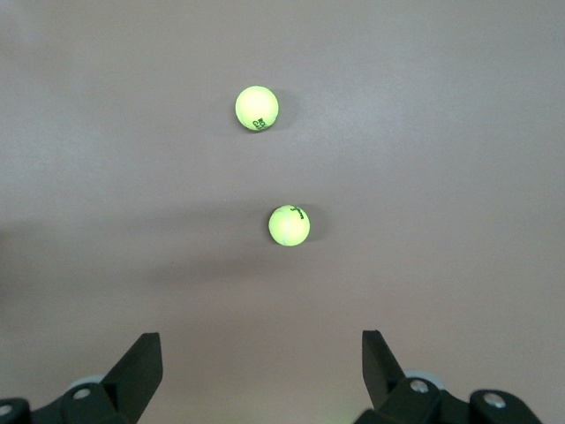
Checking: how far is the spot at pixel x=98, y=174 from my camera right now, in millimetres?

595mm.

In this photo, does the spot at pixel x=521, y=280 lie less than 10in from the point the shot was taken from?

No.

